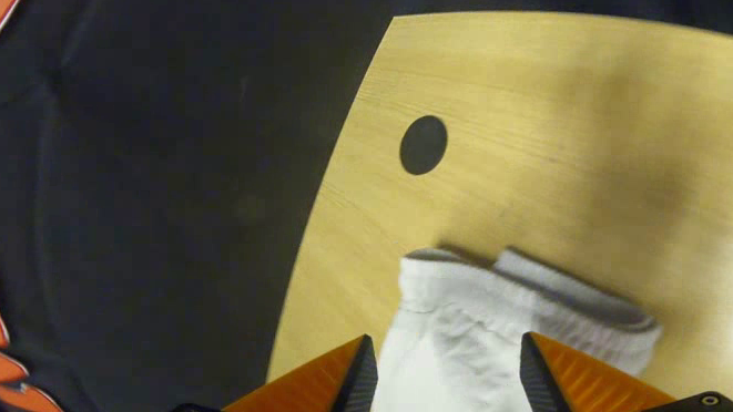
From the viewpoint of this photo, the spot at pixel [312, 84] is 362 mm away.
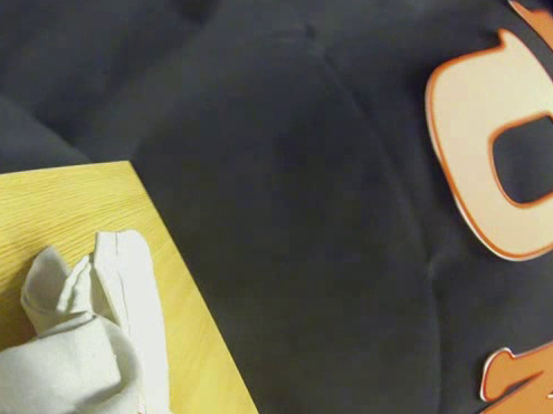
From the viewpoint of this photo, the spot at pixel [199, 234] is 504 mm away.
